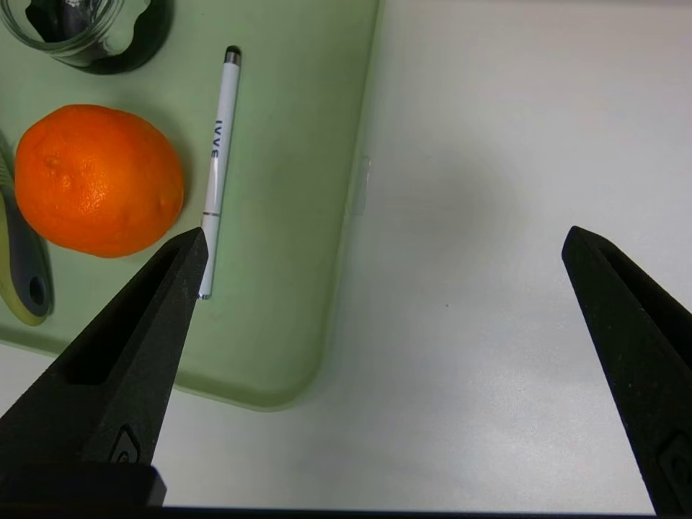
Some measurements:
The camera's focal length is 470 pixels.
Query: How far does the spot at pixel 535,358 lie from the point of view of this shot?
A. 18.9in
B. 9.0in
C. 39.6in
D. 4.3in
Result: B. 9.0in
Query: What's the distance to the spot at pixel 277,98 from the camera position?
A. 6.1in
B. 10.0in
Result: B. 10.0in
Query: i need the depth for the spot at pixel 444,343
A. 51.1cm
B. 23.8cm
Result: B. 23.8cm
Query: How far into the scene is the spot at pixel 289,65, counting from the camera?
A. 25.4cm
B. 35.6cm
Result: A. 25.4cm
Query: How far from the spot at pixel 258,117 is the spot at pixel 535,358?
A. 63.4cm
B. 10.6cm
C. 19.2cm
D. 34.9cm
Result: C. 19.2cm
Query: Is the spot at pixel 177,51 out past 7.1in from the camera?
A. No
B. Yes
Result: B. Yes
